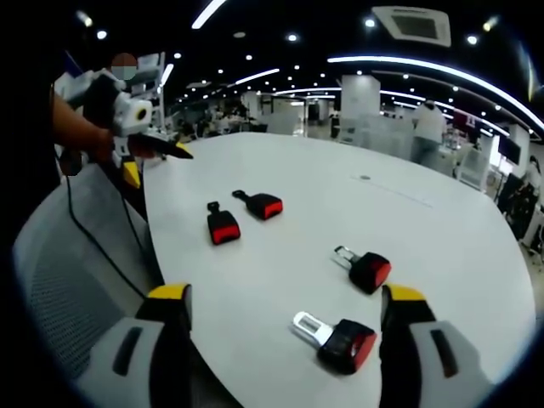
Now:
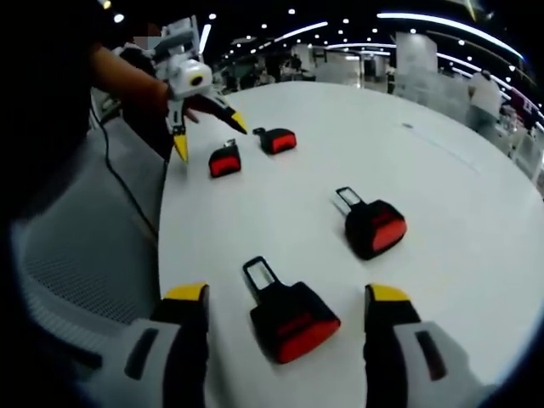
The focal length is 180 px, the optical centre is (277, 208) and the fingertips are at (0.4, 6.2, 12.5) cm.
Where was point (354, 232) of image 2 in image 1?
[358, 277]
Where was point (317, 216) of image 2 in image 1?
[325, 271]
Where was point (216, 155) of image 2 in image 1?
[213, 222]
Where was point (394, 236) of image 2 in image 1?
[385, 275]
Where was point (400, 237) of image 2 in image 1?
[388, 274]
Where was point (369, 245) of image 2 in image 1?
[373, 283]
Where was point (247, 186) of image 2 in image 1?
[253, 253]
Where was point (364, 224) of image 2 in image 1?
[365, 271]
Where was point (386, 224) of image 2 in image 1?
[380, 268]
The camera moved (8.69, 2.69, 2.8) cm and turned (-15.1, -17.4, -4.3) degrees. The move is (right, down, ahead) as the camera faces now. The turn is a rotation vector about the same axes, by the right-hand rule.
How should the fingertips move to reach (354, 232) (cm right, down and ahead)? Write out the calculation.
Same point in image 1: (358, 277)
Lens distortion: too large to triangulate
Depth by eye ≈ 15.0 cm
Right of the camera ≈ 6.9 cm
Down from the camera ≈ 2.1 cm
Offset = (right, down, depth) − fingertips = (6.9, 2.1, 15.0) − (0.4, 6.2, 12.5) = (6.5, -4.1, 2.5) cm
Between the fingers? no
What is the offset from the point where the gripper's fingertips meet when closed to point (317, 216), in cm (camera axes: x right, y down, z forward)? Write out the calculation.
Same point in image 1: (325, 271)
Lens distortion: small
With the camera's turn undone = (325, 271) rotated by (15.1, 17.4, 4.3) degrees = (382, 231)
Parallax in x = 382 − 317 = 65 px
Pixels from centre = 382 − 277 = 105 px
Depth = (focal length × move right − pixels from centre × move ahead) ÷ parallax = (180 × 8.69 − 105 × 2.8) ÷ 65 = (1564.2 − 294) ÷ 65 = 1270.2 ÷ 65 = 19.5 cm
Right of the camera = (x − centre x) × depth ÷ focal length = (317 − 277) × 19.5 ÷ 180 = 4.3 cm
Down from the camera = (y − centre y) × depth ÷ focal length = (216 − 208) × 19.5 ÷ 180 = 0.9 cm
Offset = (right, down, depth) − fingertips = (4.3, 0.9, 19.5) − (0.4, 6.2, 12.5) = (3.9, -5.3, 7.0) cm
Between the fingers? no
